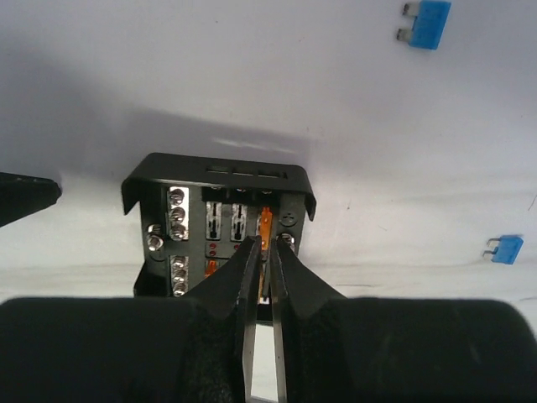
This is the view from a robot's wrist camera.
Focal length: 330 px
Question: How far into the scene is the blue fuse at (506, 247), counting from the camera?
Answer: Roughly 204 millimetres from the viewpoint.

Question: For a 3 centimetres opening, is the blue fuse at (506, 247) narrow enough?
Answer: yep

